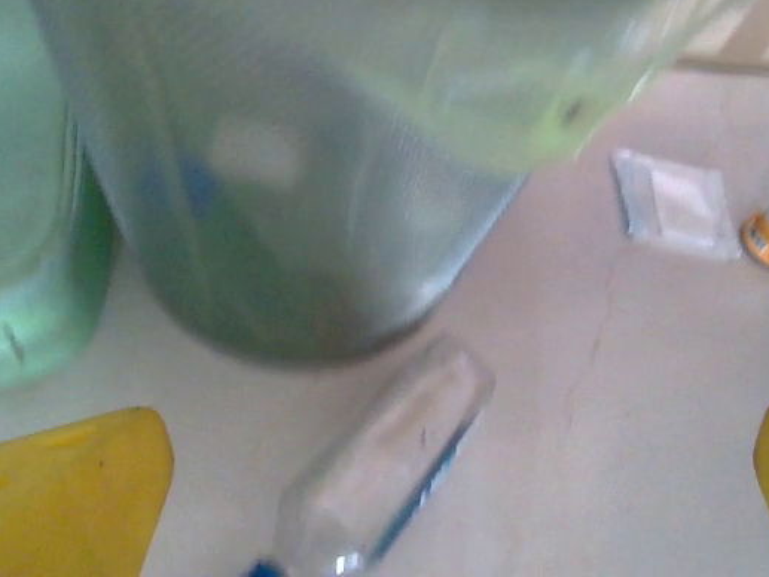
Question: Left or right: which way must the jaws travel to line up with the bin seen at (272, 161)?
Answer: It's left for the bin seen at (272, 161).

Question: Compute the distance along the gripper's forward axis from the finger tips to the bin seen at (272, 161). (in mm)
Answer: 112 mm.

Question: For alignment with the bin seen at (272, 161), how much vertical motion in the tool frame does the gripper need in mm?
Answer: You need 6 mm up.

